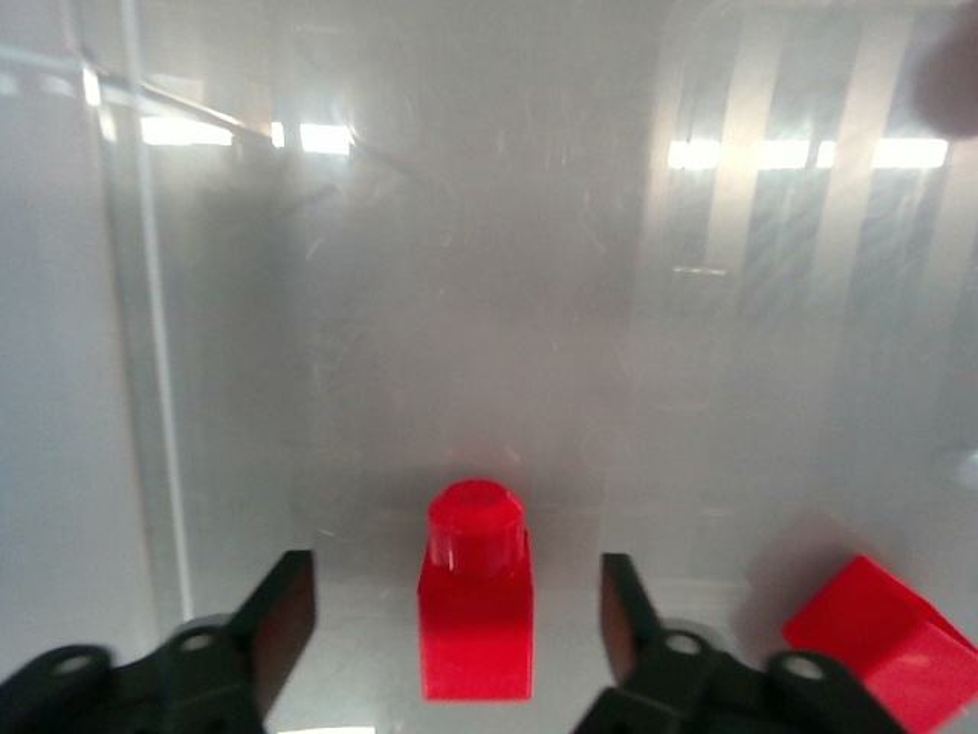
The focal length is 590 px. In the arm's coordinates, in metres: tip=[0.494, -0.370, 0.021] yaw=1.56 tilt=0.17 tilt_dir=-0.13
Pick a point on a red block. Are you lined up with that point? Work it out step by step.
Red block: pixel (477, 627)
Going straight down, the gripper lands at: (456, 597)
Error right in the picture ≈ 0.006 m
Error up in the picture ≈ 0.003 m
Picture right, in the arm's axes = (cos(yaw), sin(yaw)) = (cos(1.56), sin(1.56)) = (0.011, 1.000)
Picture up, in the arm's axes = (-sin(yaw), cos(yaw)) = (-1.000, 0.011)
Move = error right × picture right + error up × picture up = 0.006 × (0.011, 1.000) + 0.003 × (-1.000, 0.011) = (-0.003, 0.006) m
Goal = tip + move = (0.494, -0.370) + (-0.003, 0.006) = (0.491, -0.364) m
Distance to move = √((-0.003)² + 0.006²) = 0.007 m
Lined up (within 0.02 m)? 0.007 < 0.02, so yes
